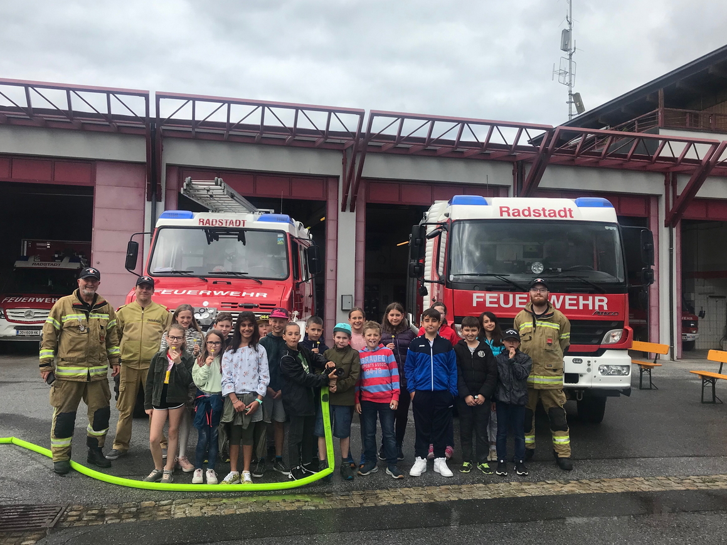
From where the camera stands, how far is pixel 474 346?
5.34 metres

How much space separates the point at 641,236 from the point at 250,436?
530 centimetres

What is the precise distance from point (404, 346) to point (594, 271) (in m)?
2.70

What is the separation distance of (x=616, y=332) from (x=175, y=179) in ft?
36.6

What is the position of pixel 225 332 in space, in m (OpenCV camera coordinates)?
(-1.25, 0.55, 5.00)

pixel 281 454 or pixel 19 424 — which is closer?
pixel 281 454

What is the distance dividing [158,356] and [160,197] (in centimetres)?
972

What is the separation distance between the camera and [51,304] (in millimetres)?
12933

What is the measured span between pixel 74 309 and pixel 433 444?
11.7 ft

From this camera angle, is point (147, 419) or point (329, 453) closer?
point (329, 453)

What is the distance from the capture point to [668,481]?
5115 millimetres

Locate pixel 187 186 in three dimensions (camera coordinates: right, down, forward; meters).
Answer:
(-2.63, -1.28, 8.24)

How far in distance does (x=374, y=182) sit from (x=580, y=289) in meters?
9.08

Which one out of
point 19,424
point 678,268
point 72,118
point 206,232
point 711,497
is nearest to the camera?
point 711,497

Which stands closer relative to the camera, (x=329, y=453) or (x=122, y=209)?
(x=329, y=453)

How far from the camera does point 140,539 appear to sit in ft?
12.1

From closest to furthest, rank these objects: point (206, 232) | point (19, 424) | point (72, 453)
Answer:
point (72, 453)
point (19, 424)
point (206, 232)

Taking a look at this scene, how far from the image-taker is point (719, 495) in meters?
4.73

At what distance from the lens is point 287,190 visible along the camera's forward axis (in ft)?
47.3

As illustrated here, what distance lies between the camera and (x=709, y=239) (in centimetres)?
2116

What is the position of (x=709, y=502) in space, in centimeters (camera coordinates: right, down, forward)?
(283, 188, 458)

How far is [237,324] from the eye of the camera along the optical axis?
490 centimetres

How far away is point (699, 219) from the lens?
16.5 meters
